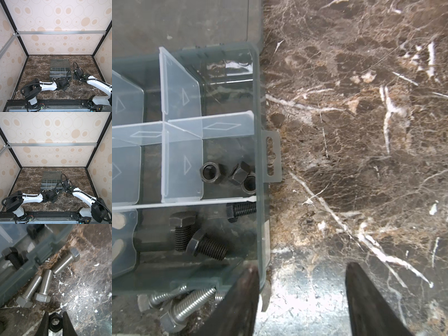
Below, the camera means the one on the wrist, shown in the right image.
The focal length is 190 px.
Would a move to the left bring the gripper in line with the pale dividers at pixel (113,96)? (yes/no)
yes
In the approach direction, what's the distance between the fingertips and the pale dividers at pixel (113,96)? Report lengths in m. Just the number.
0.135
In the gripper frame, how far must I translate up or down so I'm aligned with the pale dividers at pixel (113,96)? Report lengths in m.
up 0.062
